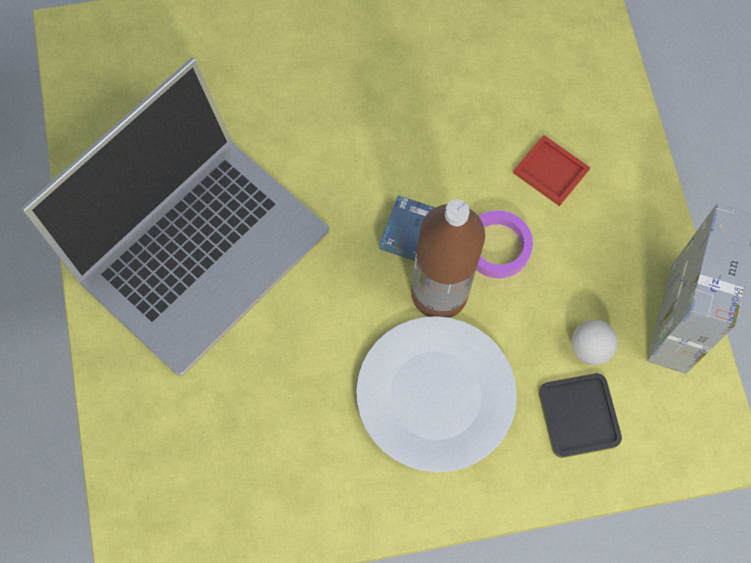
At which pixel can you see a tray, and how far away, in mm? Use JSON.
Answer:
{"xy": [579, 415], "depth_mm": 1723}

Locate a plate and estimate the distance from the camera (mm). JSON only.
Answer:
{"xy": [436, 394], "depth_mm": 1729}

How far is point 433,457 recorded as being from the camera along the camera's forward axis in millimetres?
1687

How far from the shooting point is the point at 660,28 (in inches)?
118.90

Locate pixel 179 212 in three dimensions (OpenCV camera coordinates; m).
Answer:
(-0.302, -0.107, 1.810)

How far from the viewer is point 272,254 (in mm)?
1790

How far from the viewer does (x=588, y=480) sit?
1694 millimetres

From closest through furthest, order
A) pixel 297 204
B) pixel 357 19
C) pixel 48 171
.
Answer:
pixel 297 204, pixel 357 19, pixel 48 171

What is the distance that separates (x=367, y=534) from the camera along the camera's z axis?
166.1 centimetres

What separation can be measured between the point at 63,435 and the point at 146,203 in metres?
1.025

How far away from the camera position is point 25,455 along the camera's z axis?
2.608 m

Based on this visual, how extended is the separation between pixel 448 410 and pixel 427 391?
0.041 metres

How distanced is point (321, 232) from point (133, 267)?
0.947 ft

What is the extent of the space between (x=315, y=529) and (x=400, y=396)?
0.228 meters

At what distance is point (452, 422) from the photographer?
171.5cm

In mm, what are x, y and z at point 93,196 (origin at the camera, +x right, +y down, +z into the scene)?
(-403, -122, 1684)

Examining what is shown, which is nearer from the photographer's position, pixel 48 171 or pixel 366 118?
pixel 366 118

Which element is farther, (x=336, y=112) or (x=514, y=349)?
(x=336, y=112)

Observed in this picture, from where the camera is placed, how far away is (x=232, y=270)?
1779mm
